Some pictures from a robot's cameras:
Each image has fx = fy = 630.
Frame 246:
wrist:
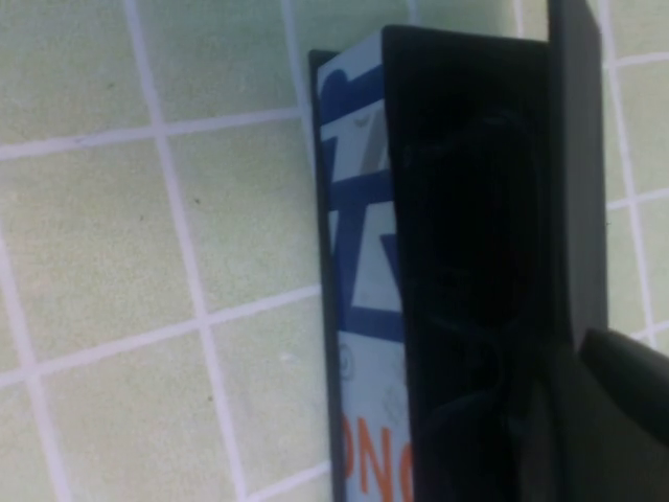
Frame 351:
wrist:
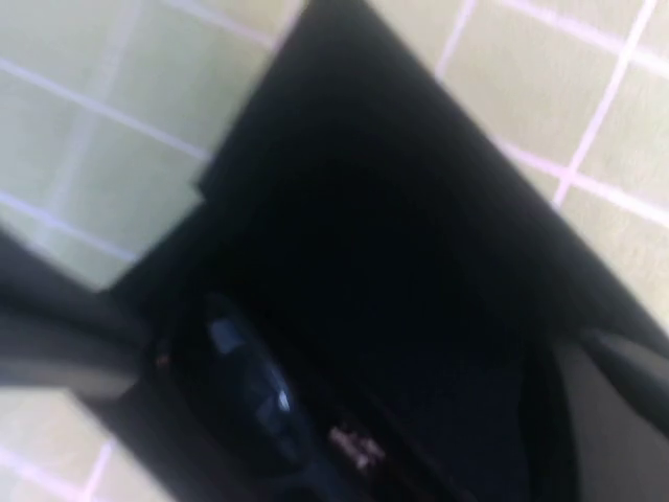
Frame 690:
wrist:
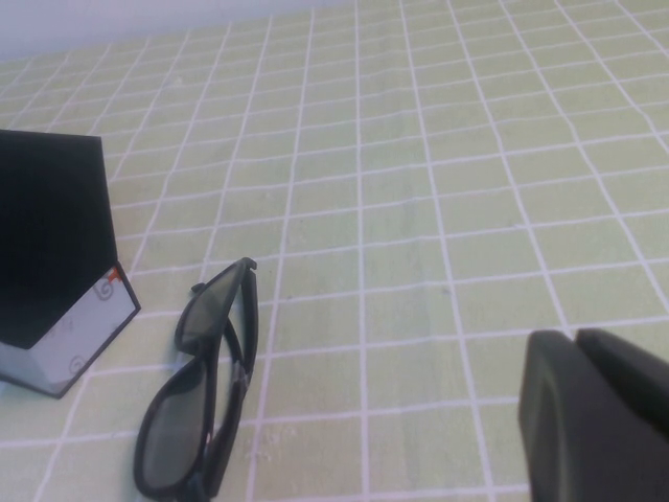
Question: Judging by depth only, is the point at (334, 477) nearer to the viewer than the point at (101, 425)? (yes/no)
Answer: Yes.

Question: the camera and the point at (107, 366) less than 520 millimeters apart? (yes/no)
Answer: Yes.

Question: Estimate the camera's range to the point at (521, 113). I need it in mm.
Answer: 475 millimeters.

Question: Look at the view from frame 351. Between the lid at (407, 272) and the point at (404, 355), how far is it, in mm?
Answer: 26 millimeters.

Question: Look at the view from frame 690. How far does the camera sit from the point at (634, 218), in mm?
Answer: 363 millimeters.

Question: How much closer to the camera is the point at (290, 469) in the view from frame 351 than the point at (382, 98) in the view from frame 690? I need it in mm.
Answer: 344 millimeters.

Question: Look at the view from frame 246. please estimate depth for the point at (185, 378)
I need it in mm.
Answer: 157 millimeters.

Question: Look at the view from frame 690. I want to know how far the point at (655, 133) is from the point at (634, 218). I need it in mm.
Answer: 95 millimeters.

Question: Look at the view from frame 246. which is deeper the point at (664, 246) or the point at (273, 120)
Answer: The point at (664, 246).

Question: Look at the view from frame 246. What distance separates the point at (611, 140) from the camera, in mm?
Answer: 211 millimeters.

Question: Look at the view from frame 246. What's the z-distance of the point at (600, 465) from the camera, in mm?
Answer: 67 millimeters.

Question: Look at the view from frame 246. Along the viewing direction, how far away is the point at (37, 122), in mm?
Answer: 142 millimeters.

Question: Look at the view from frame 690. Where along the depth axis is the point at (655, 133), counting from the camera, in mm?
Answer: 423 millimeters.

